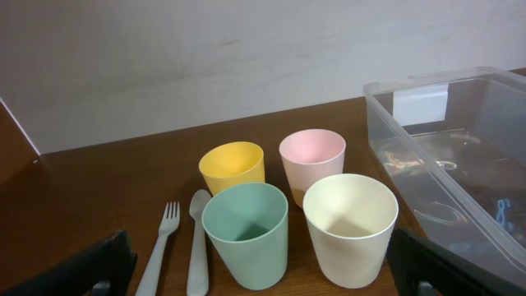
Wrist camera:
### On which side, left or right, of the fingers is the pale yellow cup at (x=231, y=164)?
The pale yellow cup at (x=231, y=164)? left.

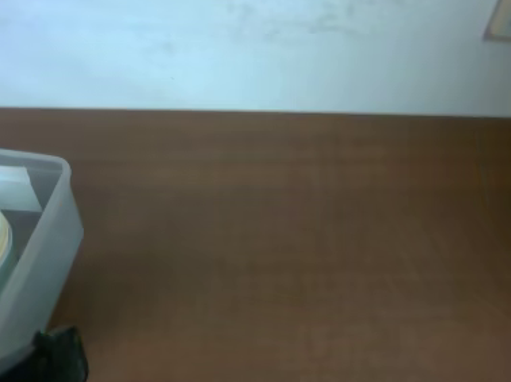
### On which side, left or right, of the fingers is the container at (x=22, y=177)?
The container at (x=22, y=177)? left.

